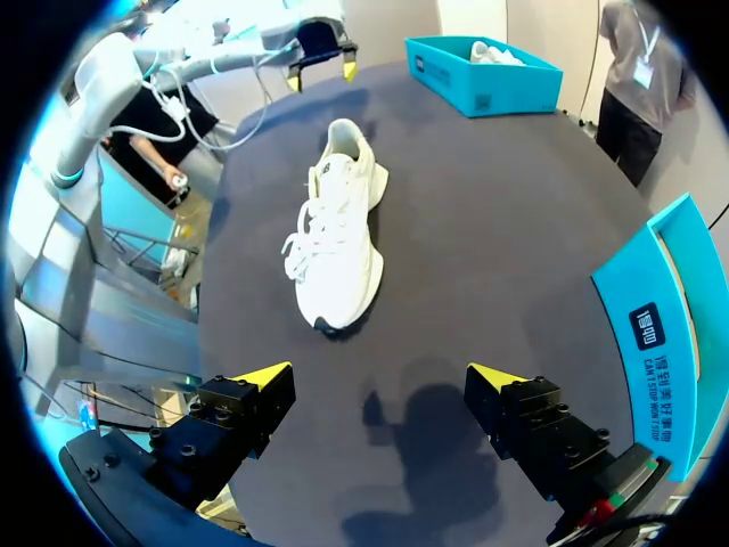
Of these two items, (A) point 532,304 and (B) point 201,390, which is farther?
(A) point 532,304

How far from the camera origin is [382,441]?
0.237 metres

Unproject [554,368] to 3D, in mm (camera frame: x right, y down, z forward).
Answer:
(215, 109, 225)

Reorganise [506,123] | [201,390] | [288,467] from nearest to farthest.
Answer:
[201,390], [288,467], [506,123]

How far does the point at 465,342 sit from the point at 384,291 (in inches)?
4.72

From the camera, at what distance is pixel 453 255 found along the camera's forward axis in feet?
1.009

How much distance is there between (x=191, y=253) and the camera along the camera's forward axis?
156.1 centimetres

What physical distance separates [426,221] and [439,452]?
30.7 cm

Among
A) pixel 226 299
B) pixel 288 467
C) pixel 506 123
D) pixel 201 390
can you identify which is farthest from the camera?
pixel 506 123

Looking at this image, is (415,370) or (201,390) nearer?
(201,390)

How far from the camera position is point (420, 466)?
216 mm

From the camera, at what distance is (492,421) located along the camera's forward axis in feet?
0.260

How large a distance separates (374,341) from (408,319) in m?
0.049

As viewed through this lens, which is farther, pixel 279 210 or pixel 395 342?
pixel 279 210

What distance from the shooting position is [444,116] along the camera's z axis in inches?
17.03

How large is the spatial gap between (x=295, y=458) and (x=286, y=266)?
0.848 feet

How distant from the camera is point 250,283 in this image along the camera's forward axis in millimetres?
358

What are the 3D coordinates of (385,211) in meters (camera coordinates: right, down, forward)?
(0.008, -0.105, 0.355)

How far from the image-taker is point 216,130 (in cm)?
79.2

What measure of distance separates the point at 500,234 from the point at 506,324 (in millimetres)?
128

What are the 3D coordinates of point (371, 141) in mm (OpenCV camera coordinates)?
(-18, -284, 433)

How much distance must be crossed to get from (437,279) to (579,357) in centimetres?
22.5

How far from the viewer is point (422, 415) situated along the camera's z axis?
0.241 metres
